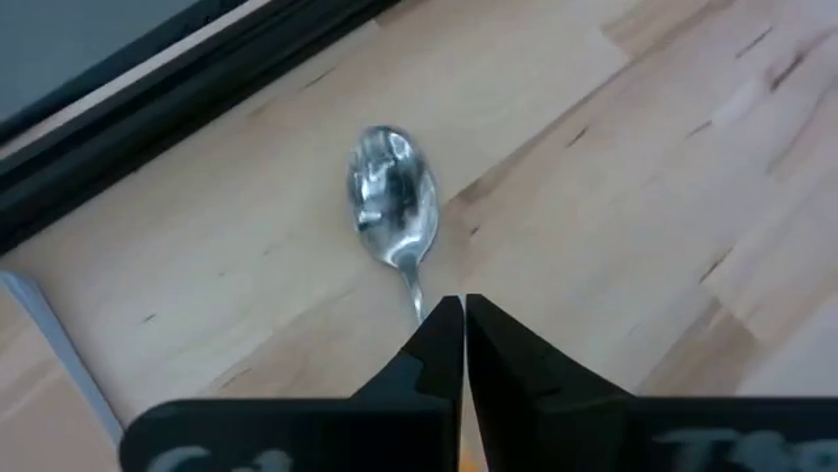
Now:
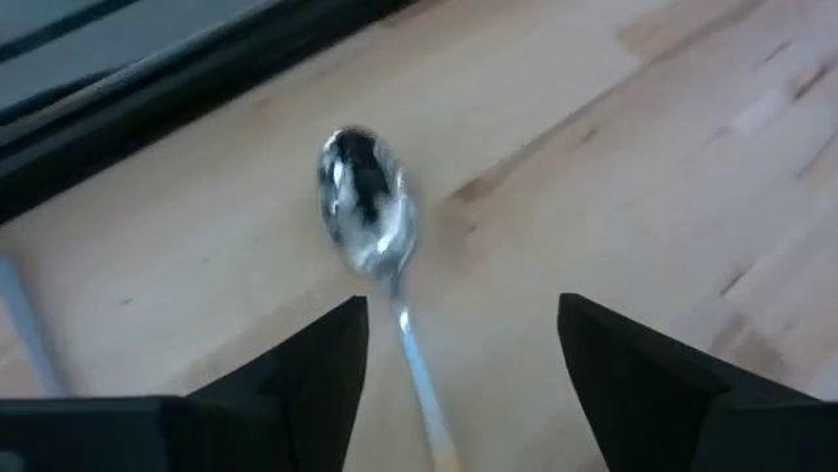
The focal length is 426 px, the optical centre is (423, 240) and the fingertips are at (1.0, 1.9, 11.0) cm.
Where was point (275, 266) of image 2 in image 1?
[296, 271]
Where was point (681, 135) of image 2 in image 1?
[665, 130]
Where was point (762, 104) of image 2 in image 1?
[741, 95]
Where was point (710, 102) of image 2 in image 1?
[692, 96]
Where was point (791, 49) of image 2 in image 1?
[770, 36]
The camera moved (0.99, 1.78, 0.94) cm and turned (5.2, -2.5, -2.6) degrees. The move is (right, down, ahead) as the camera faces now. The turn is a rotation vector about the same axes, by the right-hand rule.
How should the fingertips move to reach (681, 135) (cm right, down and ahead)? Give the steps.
Same point in image 1: (665, 130)
Lens distortion: small
Corrected for the turn = (665, 130) rotated by (-5.2, 2.5, 2.6) degrees = (689, 180)
Parallax in y = 180 − 135 = 45 px
Pixels from centre = 180 − 240 = -60 px
Depth = (focal length × move down − pixels from centre × move ahead) / parallax = (426 × 1.78 − (-60) × 0.94) / 45 = (758.28 − (-56.4)) / 45 = 814.68 / 45 = 18.1 cm
Right of the camera = (x − centre x) × depth / focal length = (681 − 423) × 18.1 / 426 = 11.0 cm
Down from the camera = (y − centre y) × depth / focal length = (135 − 240) × 18.1 / 426 = -4.5 cm
From the fingertips = (right, down, depth) − fingertips = (11.0, -4.5, 18.1) − (1.0, 1.9, 11.0) = (10.0, -6.4, 7.1) cm
Would the fingertips close on that exact spot? no
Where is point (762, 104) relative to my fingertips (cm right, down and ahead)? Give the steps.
Same point in image 1: (741, 95)
Lens distortion: small
Corrected for the turn = (741, 95) rotated by (-5.2, 2.5, 2.6) degrees = (768, 148)
Parallax in y = 148 − 104 = 44 px
Pixels from centre = 148 − 240 = -92 px
Depth = (focal length × move down − pixels from centre × move ahead) / parallax = (426 × 1.78 − (-92) × 0.94) / 44 = (758.28 − (-86.48)) / 44 = 844.76 / 44 = 19.2 cm
Right of the camera ≈ 15.5 cm
Down from the camera ≈ -6.2 cm
From the fingertips = (right, down, depth) − fingertips = (15.5, -6.2, 19.2) − (1.0, 1.9, 11.0) = (14.5, -8.1, 8.2) cm
Would the fingertips close on that exact spot? no
